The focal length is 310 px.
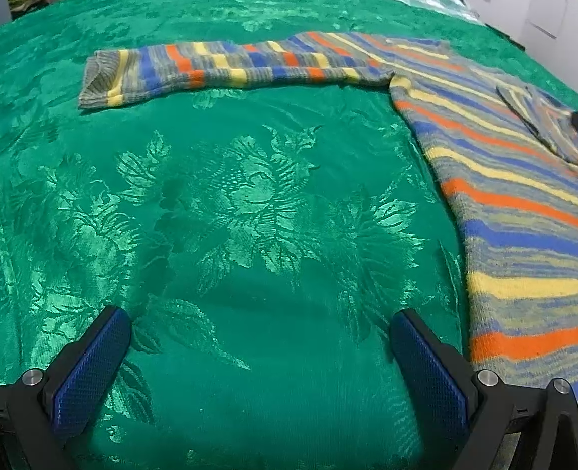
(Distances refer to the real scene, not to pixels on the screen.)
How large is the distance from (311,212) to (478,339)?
0.274 ft

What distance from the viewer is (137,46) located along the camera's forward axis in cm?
23.3

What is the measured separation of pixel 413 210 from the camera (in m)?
0.13

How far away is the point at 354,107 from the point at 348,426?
0.579ft

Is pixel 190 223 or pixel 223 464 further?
pixel 190 223

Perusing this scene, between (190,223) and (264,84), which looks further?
(264,84)

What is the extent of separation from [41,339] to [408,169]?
17.9cm

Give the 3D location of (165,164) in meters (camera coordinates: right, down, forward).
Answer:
(-0.057, -0.033, 0.132)

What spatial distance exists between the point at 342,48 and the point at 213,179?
0.23m

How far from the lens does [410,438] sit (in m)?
0.08

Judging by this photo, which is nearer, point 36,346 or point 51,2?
point 36,346

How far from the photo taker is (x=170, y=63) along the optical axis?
188 millimetres

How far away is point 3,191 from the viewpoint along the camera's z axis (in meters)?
0.11

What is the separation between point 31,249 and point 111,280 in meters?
0.04

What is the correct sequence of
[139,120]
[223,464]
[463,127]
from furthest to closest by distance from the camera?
[463,127] > [139,120] > [223,464]

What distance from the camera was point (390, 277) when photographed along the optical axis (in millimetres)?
108

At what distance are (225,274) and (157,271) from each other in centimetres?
2.4

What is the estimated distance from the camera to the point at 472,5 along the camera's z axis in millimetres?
1272

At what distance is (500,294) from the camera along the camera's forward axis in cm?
10.0

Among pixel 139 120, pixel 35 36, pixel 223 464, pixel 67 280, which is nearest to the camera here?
pixel 223 464

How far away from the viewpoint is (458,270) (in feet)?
0.37

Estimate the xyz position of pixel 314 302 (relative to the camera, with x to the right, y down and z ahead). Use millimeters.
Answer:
(9, 22, 100)

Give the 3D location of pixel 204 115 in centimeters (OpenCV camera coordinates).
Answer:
(-4.7, -6.7, 16.0)
